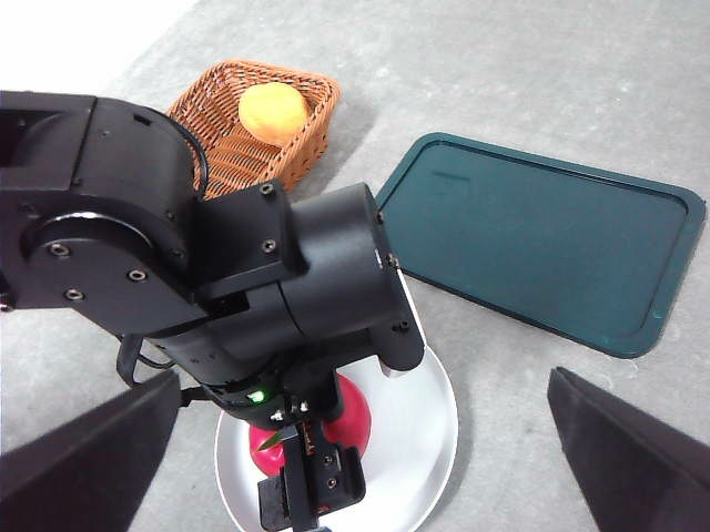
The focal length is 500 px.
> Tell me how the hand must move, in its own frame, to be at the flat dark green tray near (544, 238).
15.3 centimetres right, then 6.2 centimetres down, then 30.2 centimetres forward.
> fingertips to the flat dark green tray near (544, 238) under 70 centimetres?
Yes.
